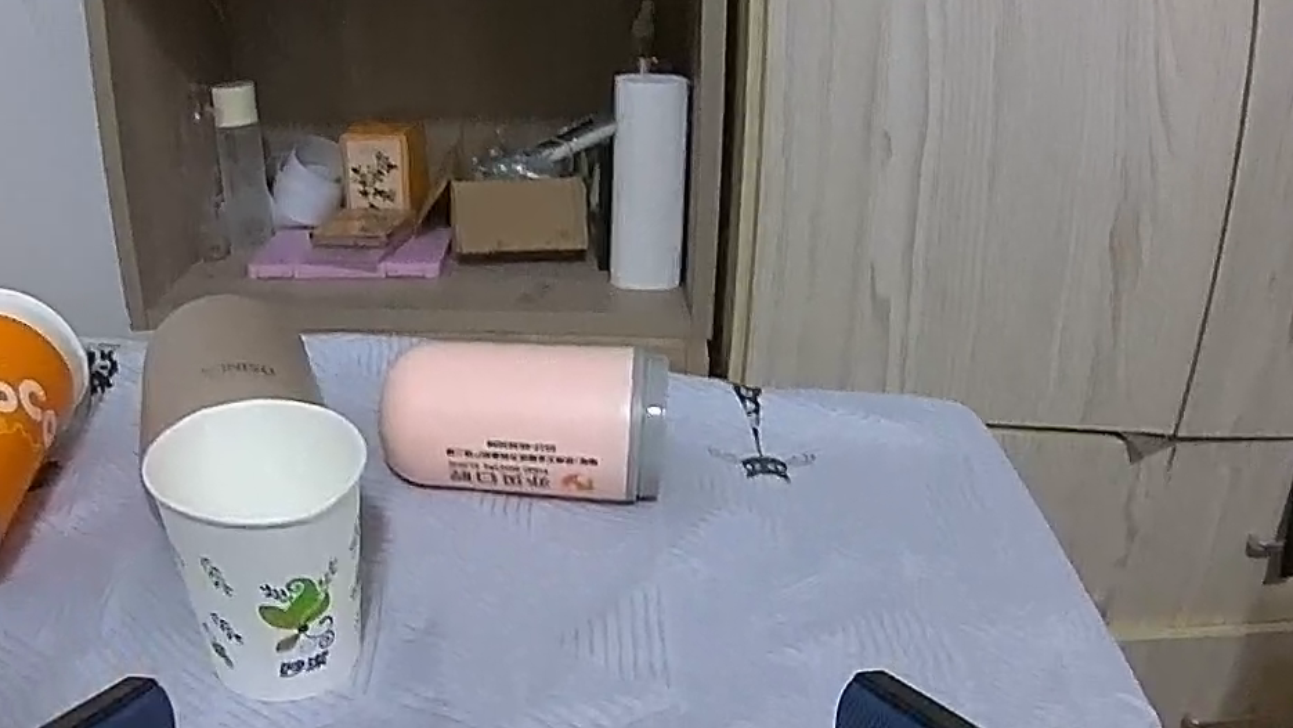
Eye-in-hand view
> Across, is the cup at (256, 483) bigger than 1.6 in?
Yes
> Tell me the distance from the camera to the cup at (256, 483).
The cup at (256, 483) sits about 13.0 in away.
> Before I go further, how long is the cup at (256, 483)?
I make the cup at (256, 483) about 3.9 in.
